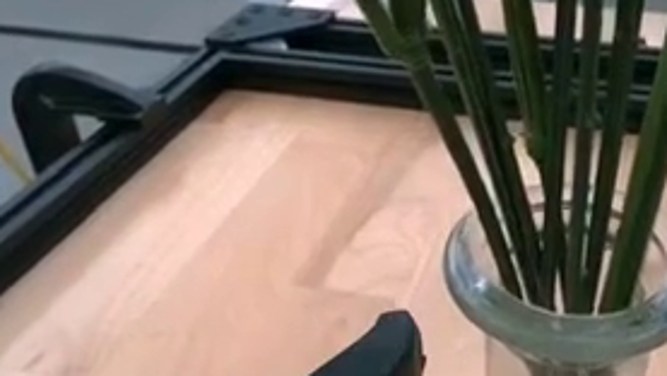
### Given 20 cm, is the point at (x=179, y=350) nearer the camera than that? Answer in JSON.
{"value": false}

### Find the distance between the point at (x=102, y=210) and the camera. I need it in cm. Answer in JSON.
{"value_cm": 38.2}

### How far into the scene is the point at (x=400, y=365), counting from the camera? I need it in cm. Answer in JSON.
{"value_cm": 8.7}

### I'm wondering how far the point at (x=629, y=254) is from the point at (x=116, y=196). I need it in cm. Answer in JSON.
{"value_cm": 33.0}

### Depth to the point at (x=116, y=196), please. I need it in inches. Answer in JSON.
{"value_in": 15.5}

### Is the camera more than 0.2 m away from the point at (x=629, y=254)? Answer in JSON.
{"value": false}

